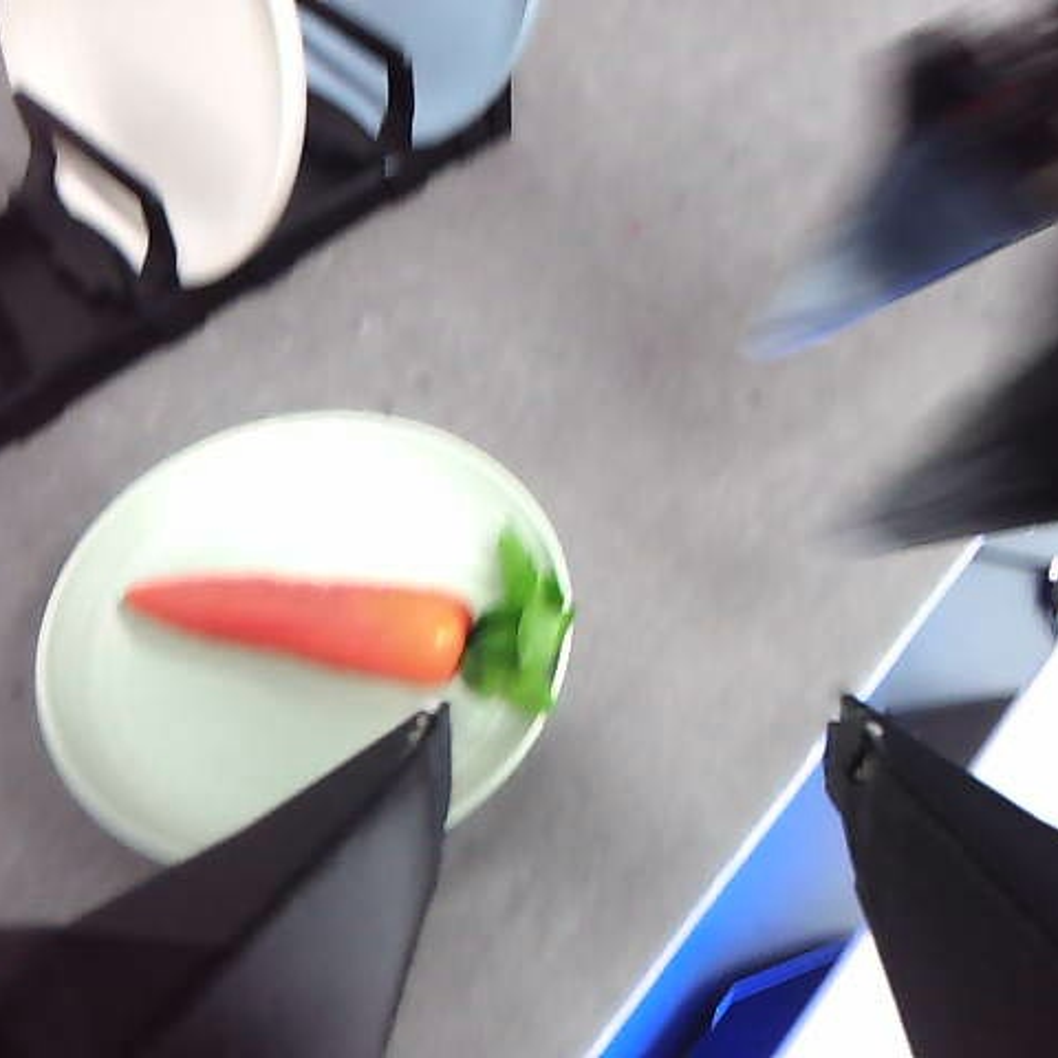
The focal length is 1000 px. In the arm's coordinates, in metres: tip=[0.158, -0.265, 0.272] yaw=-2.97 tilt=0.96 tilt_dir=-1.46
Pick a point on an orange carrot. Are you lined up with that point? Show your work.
Orange carrot: at (404, 633)
Going straight down, the gripper lands at: (576, 1029)
Error right in the picture ≈ -0.072 m
Error up in the picture ≈ 0.129 m
Picture right, in the arm's axes = (cos(yaw), sin(yaw)) = (cos(-2.97), sin(-2.97)) = (-0.985, -0.171)
Picture up, in the arm's axes = (-sin(yaw), cos(yaw)) = (0.171, -0.985)
Move = error right · picture right + error up · picture up = -0.072 · (-0.985, -0.171) + 0.129 · (0.171, -0.985) = (0.093, -0.115) m
Goal = tip + move = (0.158, -0.265) + (0.093, -0.115) = (0.251, -0.380) m
Length of the move = √(0.093² + (-0.115)²) = 0.148 m
Lined up (within 0.02 m)? 0.148 ≥ 0.02, so no
